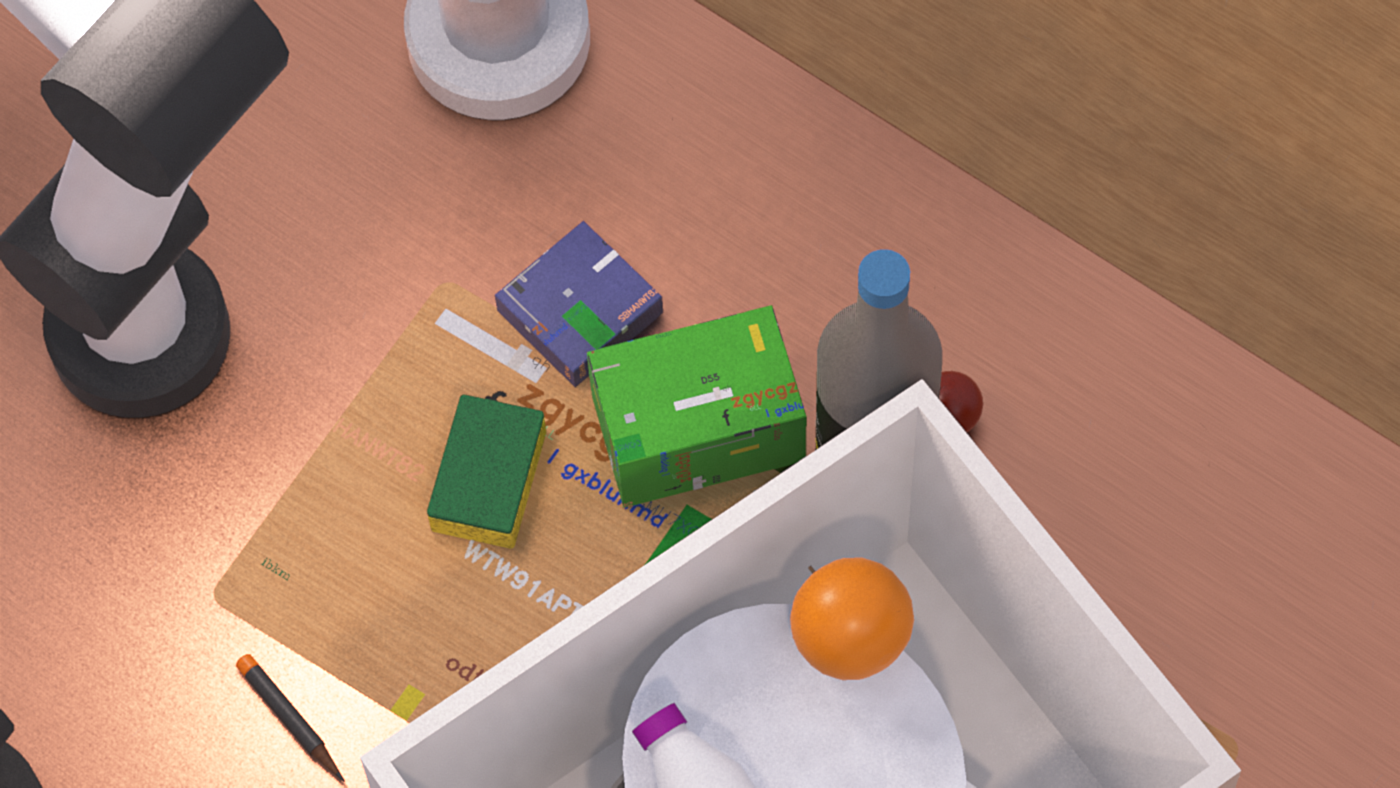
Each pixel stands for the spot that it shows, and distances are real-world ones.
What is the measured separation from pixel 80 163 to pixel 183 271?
0.334m

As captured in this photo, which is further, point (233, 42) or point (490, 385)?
point (490, 385)

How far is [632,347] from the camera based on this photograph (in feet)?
7.947

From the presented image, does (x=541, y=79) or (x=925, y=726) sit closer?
(x=925, y=726)

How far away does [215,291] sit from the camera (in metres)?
2.488

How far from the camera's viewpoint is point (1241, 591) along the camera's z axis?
2426 mm

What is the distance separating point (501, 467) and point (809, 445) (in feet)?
0.664

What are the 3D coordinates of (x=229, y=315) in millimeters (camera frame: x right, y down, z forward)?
(-312, -52, 2520)

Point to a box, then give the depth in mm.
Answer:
[698, 406], 2405 mm

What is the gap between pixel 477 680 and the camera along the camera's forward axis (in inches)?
85.79

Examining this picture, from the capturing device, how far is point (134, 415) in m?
2.484

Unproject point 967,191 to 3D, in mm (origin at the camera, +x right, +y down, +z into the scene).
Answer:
(179, -136, 2546)

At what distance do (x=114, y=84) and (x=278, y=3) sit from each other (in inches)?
25.14

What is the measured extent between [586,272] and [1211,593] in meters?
0.457

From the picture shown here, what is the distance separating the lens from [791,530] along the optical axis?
227.9 centimetres

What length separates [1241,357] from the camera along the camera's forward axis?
249.2 centimetres

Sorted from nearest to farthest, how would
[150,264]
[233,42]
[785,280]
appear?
1. [233,42]
2. [150,264]
3. [785,280]

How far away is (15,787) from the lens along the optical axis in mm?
2353

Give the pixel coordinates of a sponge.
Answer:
(486,471)
